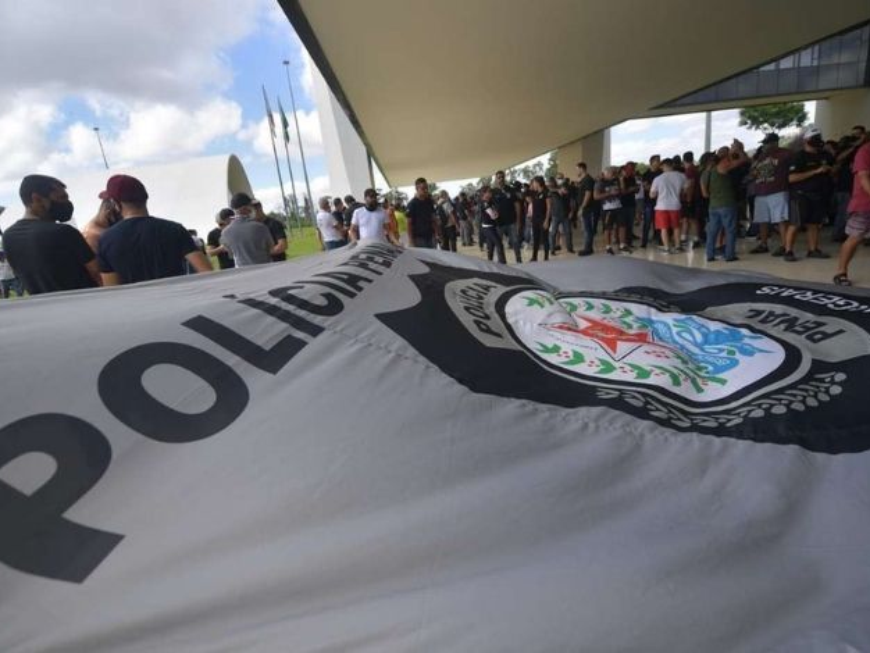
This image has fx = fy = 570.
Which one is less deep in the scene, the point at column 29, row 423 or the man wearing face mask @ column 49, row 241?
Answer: the point at column 29, row 423
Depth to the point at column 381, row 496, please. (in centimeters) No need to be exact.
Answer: approximately 185 centimeters
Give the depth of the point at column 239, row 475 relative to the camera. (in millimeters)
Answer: approximately 1816 millimeters
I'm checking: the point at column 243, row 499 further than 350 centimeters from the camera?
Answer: no
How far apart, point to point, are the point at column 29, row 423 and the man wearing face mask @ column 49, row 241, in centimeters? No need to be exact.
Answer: approximately 267 centimeters
